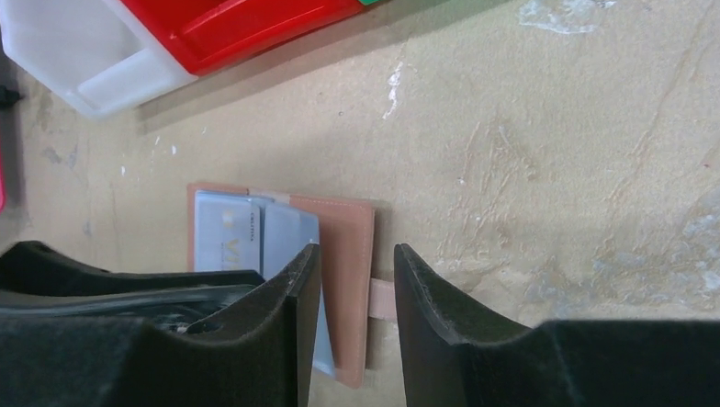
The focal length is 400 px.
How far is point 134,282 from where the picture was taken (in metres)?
0.197

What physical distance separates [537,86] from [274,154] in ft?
0.516

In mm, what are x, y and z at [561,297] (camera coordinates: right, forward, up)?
(91, 179, -42)

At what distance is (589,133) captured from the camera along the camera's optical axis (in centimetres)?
17.0

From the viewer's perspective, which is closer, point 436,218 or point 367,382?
point 436,218

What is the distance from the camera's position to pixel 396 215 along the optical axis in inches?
8.54

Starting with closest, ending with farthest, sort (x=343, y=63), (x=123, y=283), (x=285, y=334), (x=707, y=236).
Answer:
(x=285, y=334) < (x=707, y=236) < (x=123, y=283) < (x=343, y=63)

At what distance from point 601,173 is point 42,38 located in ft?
1.164

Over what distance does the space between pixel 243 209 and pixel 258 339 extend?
201 mm

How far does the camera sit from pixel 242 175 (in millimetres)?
273

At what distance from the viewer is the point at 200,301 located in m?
0.150

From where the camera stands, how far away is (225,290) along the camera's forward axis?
0.156m

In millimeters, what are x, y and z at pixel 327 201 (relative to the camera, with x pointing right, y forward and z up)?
(-19, 232, 1)

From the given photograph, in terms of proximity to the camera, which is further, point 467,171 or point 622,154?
point 467,171

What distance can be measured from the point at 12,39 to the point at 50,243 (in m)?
0.237

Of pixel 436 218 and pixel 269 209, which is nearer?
pixel 436 218

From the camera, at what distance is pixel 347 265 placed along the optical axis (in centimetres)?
22.2

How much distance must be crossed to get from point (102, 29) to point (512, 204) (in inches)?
13.02

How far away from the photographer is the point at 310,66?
24.0cm

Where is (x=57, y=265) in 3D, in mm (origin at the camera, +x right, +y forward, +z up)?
(-145, 189, -30)

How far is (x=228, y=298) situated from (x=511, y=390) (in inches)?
5.15

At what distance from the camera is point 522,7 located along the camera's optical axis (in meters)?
0.180

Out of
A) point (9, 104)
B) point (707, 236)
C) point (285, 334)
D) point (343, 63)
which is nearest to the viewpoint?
point (285, 334)
